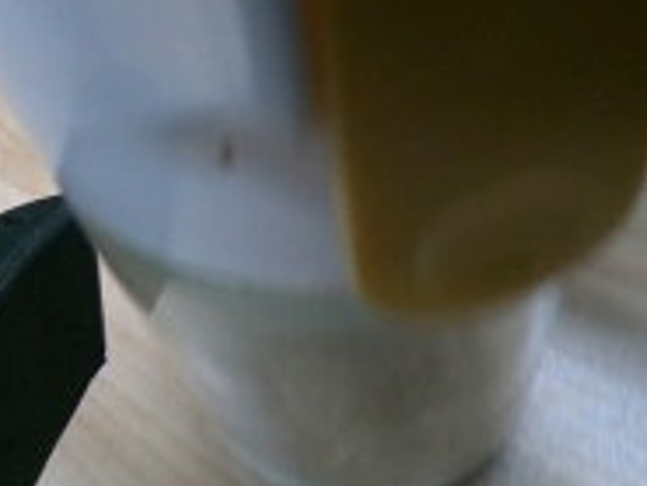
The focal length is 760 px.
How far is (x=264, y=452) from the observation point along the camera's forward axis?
0.117m

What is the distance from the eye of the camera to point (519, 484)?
0.396 feet

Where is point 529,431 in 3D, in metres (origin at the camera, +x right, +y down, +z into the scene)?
(0.033, 0.030, 0.125)

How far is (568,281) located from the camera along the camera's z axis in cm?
13.8

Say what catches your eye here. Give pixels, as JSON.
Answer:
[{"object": "jar", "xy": [166, 26]}]

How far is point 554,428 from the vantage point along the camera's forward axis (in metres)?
0.125

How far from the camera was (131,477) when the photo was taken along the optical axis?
0.126 m

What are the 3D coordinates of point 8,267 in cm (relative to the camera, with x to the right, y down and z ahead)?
(-3.0, 0.2, 7.3)

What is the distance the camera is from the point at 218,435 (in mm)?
128

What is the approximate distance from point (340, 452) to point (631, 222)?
0.235 ft

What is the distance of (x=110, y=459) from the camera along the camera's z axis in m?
0.127

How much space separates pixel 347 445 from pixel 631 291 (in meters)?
0.061

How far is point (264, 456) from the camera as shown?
11.8 centimetres
